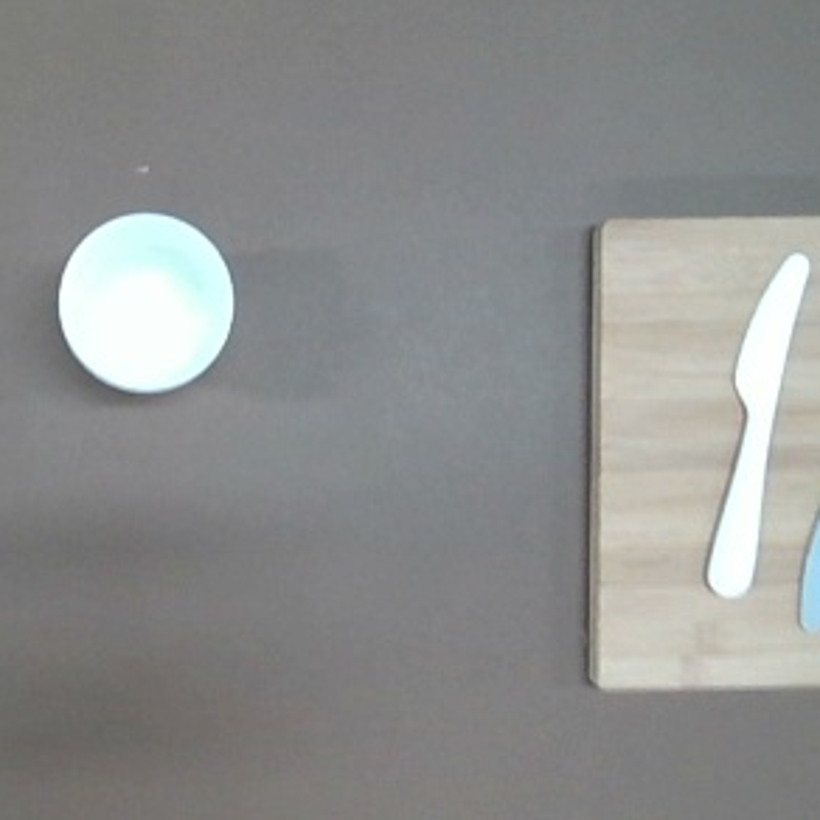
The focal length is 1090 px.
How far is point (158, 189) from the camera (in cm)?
54.7
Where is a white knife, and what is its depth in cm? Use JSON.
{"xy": [773, 321], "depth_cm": 53.8}
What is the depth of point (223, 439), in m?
0.559
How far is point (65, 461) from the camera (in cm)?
56.0
